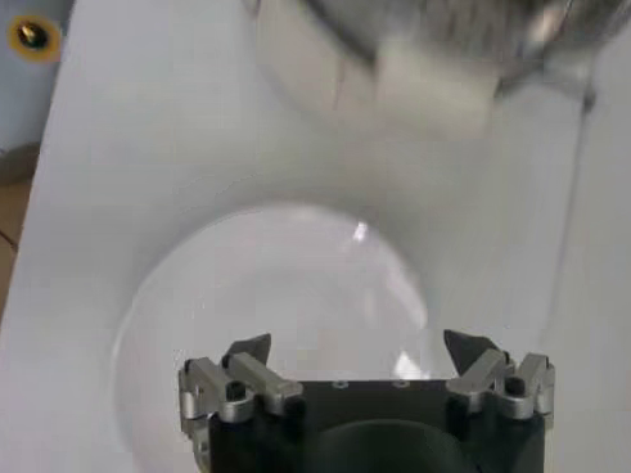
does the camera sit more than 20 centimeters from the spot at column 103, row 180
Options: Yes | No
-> Yes
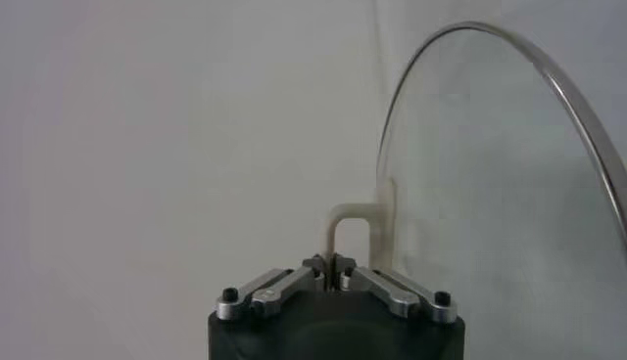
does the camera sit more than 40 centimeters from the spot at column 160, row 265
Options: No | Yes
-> Yes
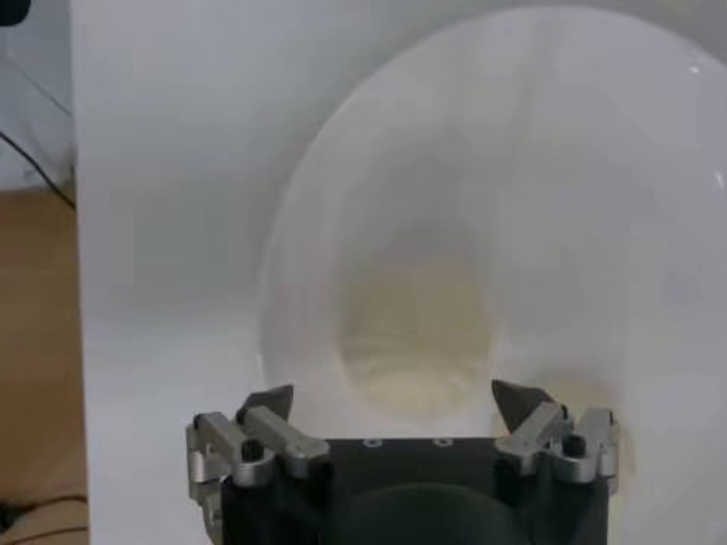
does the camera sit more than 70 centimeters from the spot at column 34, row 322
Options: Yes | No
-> Yes
